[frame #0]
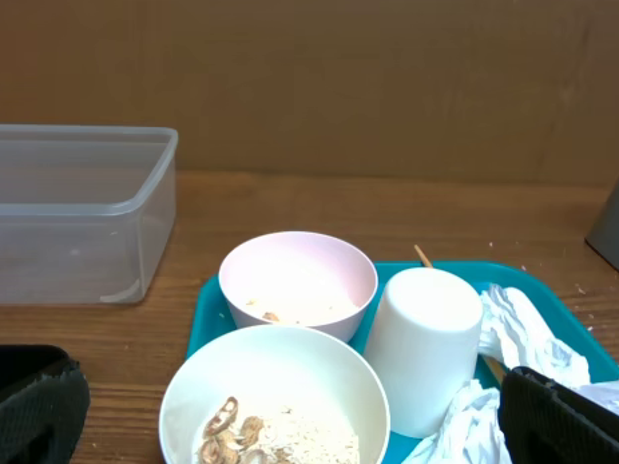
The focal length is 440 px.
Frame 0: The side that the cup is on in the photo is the right.
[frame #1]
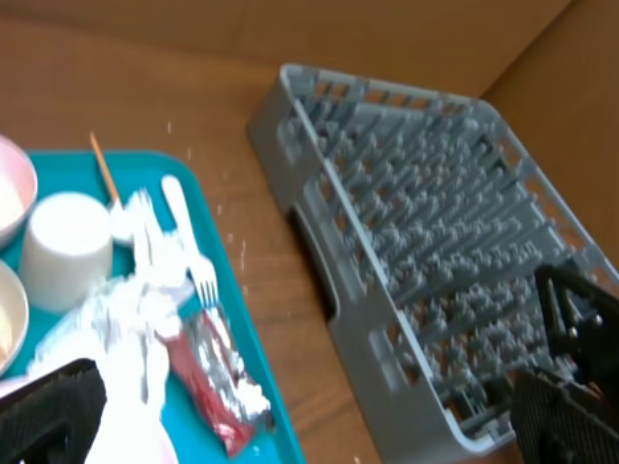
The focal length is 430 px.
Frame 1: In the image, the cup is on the left.
